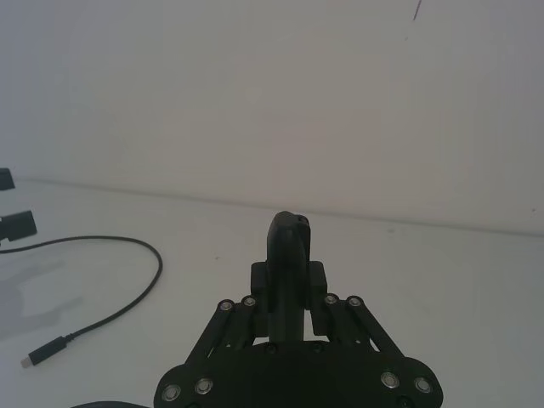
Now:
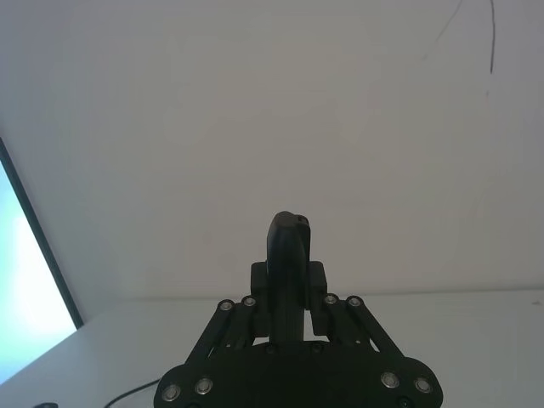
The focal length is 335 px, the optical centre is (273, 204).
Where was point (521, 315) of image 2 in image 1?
[376, 233]
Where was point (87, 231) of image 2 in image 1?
out of view
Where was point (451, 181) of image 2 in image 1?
[359, 109]
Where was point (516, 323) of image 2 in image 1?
[371, 237]
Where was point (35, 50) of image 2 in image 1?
out of view
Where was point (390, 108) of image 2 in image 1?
[327, 17]
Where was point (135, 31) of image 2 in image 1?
out of view
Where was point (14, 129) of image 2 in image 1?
out of view
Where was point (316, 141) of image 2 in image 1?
[248, 28]
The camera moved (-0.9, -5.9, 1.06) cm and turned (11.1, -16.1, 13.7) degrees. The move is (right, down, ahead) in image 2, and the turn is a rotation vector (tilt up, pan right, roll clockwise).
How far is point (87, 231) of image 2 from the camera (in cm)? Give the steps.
In image 1: out of view, so can't triangulate
Estimated depth ≈ 63.4 cm
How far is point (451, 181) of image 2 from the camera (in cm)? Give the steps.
In image 1: (359, 109)
Lens distortion: small
Corrected for the turn = (359, 109) rotated by (-11.1, 16.1, -13.7) degrees = (443, 139)
Disparity in y = 139 − 181 = -42 px
Pixels from centre = 139 − 204 = -65 px
Depth = (focal length × move down − pixels from centre × move ahead) / disparity = (335 × (-5.9) − (-65) × 1.06) / (-42) = (-1976.5 − (-68.9)) / (-42) = -1907.6 / (-42) = 45.4 cm
